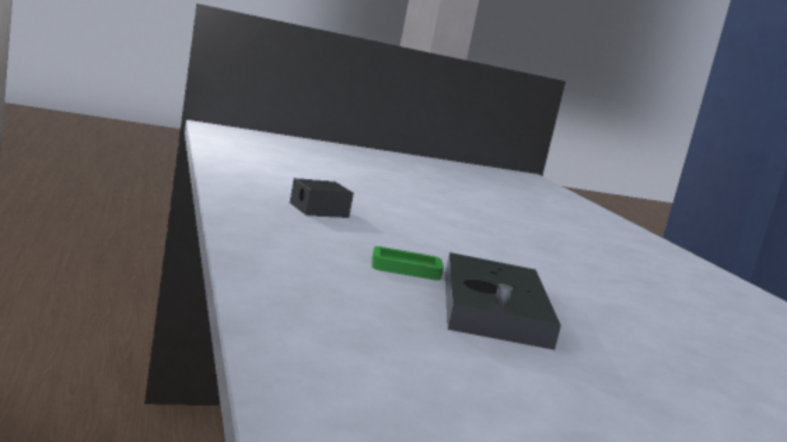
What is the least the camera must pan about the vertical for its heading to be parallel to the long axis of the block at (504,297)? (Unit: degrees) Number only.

0

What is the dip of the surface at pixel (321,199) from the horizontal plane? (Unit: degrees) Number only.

90

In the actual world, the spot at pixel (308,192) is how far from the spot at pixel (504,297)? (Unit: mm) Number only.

400

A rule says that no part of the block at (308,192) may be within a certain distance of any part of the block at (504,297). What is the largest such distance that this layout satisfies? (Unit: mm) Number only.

225

